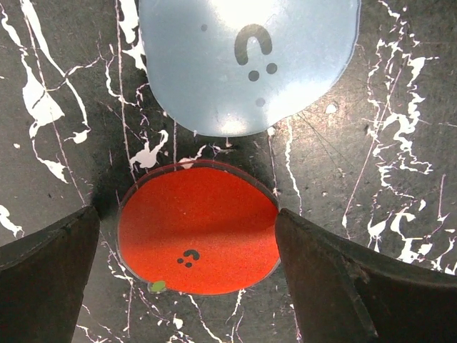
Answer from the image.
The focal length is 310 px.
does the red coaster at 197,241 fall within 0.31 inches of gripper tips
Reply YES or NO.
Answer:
NO
